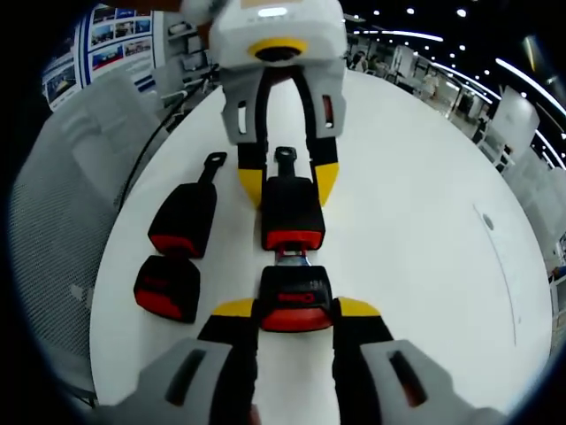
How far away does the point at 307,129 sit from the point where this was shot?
about 0.140 m
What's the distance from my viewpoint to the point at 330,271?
about 0.152 m
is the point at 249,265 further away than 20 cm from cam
no
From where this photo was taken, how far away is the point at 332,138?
about 0.139 m
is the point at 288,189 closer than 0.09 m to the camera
no
